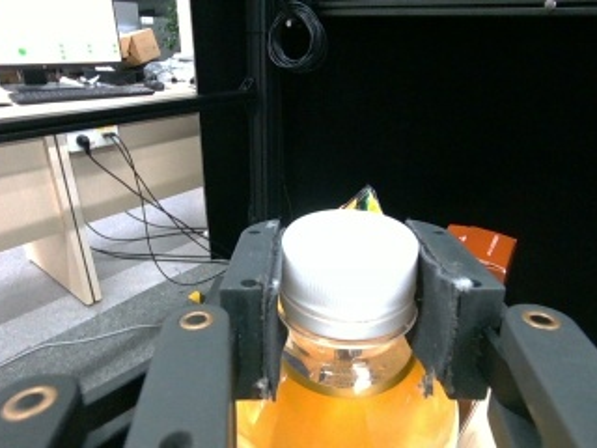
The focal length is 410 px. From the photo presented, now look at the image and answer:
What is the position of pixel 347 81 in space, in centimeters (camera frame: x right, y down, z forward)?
(14.0, -40.1, 113.2)

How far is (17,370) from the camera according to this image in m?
1.257

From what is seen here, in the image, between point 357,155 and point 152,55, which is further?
point 152,55

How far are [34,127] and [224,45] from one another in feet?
1.854

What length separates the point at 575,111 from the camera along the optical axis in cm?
84.3

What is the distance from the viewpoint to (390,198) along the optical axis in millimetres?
1183

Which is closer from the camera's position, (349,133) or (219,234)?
(349,133)

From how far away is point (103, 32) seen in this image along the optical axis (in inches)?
61.79

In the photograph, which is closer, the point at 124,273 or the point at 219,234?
the point at 219,234

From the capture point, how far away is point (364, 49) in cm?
107.2

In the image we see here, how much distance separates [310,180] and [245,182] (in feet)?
0.750

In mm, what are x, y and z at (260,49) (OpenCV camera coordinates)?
(-109, -504, 1171)

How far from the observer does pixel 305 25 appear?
1083mm

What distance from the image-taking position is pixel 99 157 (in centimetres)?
134.9

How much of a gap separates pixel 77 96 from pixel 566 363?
61.93 inches

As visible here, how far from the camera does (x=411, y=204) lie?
114.8 cm

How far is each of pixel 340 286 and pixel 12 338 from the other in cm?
165.5

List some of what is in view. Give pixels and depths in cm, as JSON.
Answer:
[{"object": "white screw cap", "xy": [344, 271], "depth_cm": 7.5}]
